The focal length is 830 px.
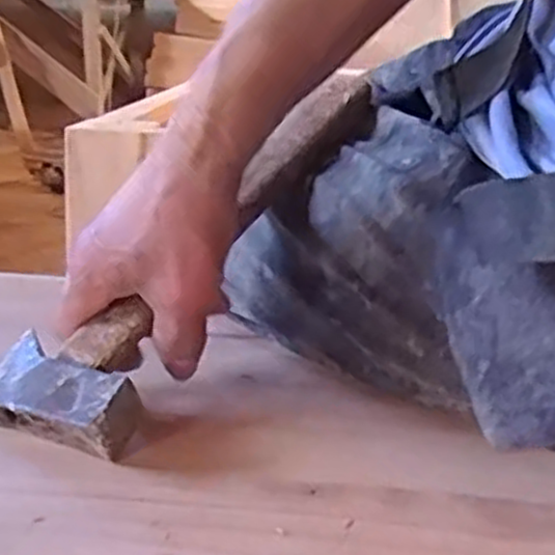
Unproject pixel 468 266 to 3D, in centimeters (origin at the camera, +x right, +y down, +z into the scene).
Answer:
(8.4, -0.5, 38.7)

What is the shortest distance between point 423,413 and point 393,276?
7.9 centimetres

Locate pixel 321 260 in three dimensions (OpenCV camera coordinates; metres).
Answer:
(0.023, -0.009, 0.473)

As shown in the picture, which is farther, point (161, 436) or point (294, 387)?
point (294, 387)

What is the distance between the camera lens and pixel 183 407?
1.463 feet

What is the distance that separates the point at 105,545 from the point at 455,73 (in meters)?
0.274

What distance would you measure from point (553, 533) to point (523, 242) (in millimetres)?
134

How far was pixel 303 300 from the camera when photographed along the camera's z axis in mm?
489

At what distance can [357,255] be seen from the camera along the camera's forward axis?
462 mm

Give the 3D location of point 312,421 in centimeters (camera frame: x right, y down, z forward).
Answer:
(1.7, 7.7, 44.7)

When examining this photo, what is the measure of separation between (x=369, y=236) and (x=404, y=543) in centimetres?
16.4

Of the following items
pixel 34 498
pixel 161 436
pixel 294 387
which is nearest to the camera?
pixel 34 498

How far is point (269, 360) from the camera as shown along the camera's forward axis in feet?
1.672

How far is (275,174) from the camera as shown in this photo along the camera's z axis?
0.490 m

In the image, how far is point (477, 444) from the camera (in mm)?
438

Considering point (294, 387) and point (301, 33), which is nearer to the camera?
point (301, 33)

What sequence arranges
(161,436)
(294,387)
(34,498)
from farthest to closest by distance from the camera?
(294,387), (161,436), (34,498)

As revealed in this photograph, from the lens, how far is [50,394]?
0.387 m

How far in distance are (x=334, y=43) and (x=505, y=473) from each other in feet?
0.707

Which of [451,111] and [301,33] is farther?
[451,111]

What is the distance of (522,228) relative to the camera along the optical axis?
0.316 metres

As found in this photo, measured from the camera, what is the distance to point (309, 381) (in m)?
0.490

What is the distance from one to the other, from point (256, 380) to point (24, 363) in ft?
0.454
